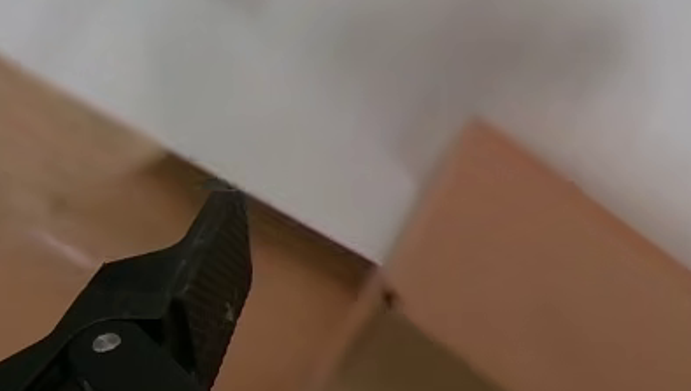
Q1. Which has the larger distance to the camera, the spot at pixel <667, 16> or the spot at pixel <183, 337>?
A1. The spot at pixel <667, 16> is farther.

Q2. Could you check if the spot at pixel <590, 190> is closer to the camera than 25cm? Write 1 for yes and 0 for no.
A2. 0

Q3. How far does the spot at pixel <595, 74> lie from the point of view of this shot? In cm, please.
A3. The depth is 32.6cm.

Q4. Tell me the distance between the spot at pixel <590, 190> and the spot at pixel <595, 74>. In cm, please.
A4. I get 5.6cm.

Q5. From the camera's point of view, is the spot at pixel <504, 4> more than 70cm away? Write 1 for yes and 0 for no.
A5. 0

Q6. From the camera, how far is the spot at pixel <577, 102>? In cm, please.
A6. Around 33.2cm.

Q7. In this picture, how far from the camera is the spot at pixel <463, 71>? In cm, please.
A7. About 33.2cm.

